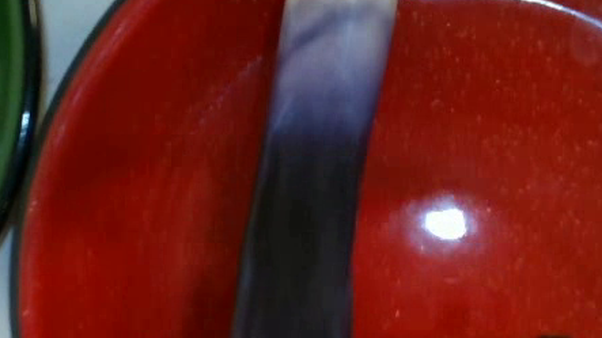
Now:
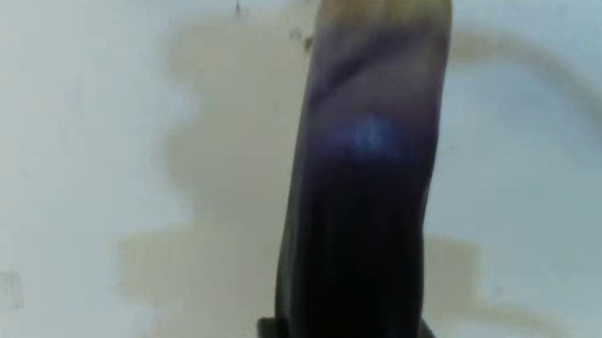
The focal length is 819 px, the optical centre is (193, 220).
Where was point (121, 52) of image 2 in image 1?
out of view
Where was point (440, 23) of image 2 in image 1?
moved
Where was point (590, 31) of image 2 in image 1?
out of view
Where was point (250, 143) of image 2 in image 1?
out of view
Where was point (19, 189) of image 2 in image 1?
out of view
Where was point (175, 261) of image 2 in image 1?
out of view
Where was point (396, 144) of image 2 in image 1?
moved
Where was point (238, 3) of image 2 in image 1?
out of view
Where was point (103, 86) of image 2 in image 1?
out of view
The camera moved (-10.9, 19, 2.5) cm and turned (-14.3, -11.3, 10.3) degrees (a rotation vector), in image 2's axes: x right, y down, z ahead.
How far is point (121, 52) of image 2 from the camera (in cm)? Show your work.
In image 1: out of view, so can't triangulate
Depth by eye ~ 34.4 cm
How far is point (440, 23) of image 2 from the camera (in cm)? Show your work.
In image 1: it moved, so can't triangulate
Depth by eye ~ 15.3 cm
